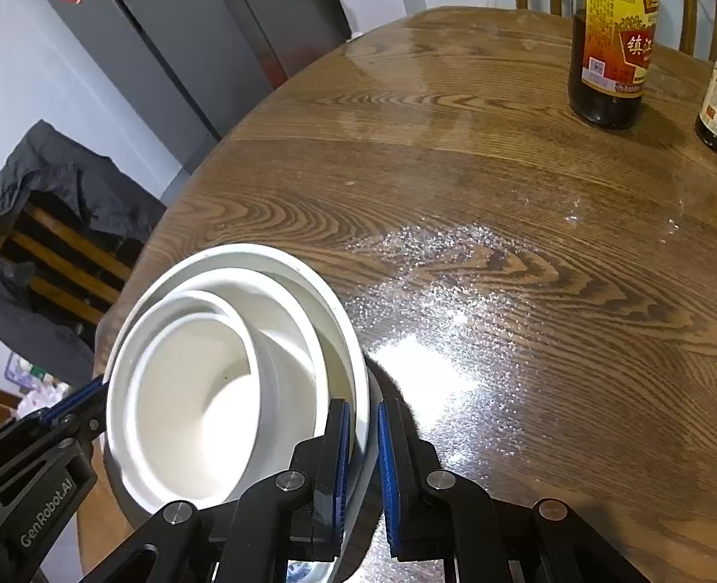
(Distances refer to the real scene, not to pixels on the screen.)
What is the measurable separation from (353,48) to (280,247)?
30.3 centimetres

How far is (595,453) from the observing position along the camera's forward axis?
13.8cm

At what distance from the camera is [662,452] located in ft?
0.407

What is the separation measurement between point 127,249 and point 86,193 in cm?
18.2

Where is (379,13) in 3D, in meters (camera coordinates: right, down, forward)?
(0.069, -0.968, 1.000)

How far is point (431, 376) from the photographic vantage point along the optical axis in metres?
0.182

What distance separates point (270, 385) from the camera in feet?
0.354

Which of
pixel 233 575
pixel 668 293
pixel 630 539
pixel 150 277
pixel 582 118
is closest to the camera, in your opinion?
pixel 233 575

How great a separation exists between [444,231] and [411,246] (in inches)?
0.90

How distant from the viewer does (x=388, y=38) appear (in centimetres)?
37.3

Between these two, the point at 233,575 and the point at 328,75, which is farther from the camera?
the point at 328,75

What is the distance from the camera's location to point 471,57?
31.0cm

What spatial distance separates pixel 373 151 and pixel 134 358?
222 millimetres

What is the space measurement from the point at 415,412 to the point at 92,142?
68.31 inches

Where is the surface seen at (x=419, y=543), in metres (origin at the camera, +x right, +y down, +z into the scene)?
(0.013, 0.052, 0.062)

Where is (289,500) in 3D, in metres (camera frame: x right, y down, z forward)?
(-0.015, 0.044, 0.068)

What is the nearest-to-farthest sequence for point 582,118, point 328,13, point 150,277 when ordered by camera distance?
point 582,118
point 150,277
point 328,13

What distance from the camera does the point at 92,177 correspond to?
618 mm

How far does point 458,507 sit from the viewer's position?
6.5cm

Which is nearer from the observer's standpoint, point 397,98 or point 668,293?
point 668,293

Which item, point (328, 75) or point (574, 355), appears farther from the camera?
point (328, 75)

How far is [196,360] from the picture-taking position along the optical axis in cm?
15.0

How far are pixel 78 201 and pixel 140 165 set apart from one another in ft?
3.411
